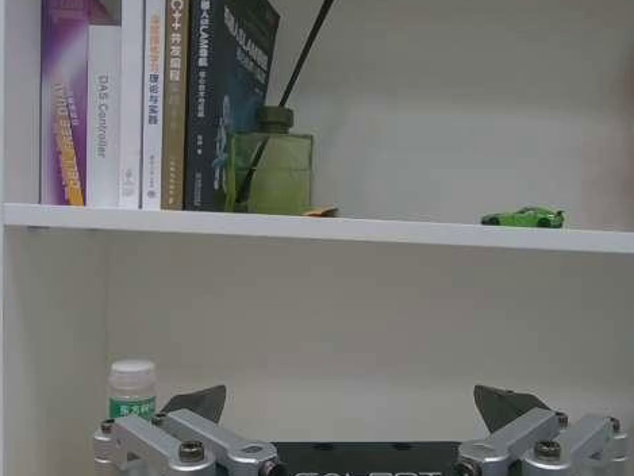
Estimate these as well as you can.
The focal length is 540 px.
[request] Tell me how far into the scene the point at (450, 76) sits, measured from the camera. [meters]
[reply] ~0.694 m.
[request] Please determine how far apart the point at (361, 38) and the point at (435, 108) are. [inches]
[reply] ~5.1 in.
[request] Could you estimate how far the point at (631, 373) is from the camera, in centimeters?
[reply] ~70.4 cm.
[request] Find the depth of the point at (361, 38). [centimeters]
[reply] ~69.0 cm.
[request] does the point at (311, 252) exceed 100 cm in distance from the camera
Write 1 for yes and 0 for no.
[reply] 0
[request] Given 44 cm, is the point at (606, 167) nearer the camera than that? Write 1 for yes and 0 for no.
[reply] 0
